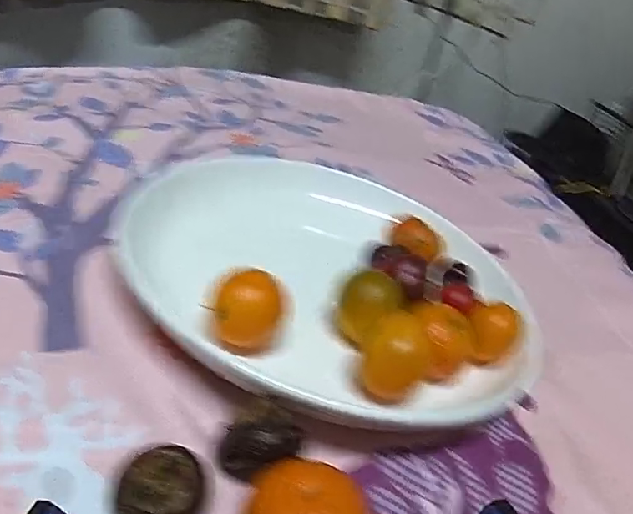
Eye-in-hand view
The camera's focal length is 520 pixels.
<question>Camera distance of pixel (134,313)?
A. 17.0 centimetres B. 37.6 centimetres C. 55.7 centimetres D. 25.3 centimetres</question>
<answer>D</answer>
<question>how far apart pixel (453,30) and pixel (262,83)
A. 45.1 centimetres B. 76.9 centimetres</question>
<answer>B</answer>
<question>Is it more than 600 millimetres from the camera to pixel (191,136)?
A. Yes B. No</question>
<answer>B</answer>
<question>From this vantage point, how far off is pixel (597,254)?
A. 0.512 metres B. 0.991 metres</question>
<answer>A</answer>
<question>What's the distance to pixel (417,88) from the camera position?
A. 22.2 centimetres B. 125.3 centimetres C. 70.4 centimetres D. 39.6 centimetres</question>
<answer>B</answer>
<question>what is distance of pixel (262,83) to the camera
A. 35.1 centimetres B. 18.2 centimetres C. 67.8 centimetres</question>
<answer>C</answer>
